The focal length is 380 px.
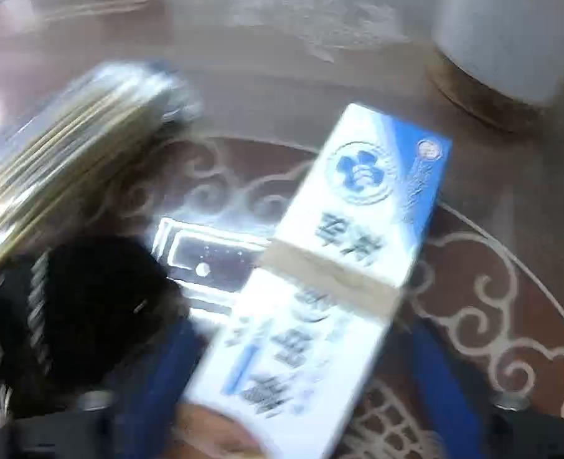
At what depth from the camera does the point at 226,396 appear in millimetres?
93

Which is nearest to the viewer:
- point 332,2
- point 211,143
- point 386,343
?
point 386,343

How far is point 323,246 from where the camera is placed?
109 mm

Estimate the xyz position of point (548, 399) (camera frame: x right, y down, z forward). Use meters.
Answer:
(0.096, 0.062, 0.105)

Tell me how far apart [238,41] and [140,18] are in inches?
3.45

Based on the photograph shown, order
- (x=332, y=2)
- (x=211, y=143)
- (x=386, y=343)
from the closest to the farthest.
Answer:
(x=386, y=343) → (x=211, y=143) → (x=332, y=2)

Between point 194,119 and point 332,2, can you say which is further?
point 332,2

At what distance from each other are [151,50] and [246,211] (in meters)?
0.13

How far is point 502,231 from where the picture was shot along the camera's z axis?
0.14 metres

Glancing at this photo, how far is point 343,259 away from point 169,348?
53mm

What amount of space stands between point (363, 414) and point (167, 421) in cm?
6.1

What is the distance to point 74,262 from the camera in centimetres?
10.0

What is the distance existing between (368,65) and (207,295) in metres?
0.14

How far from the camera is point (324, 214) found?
0.11 m

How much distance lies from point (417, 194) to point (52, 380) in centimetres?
12.2

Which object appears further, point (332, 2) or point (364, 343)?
point (332, 2)

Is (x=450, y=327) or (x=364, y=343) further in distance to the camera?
(x=450, y=327)

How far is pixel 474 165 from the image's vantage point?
153 mm

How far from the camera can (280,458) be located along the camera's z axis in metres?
0.09

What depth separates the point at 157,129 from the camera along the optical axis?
16.6 centimetres

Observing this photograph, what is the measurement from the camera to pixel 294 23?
20.8cm

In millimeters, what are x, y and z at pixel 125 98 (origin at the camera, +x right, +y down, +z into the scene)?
(-67, -55, 147)

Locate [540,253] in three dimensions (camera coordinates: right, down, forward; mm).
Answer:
(105, 10, 132)
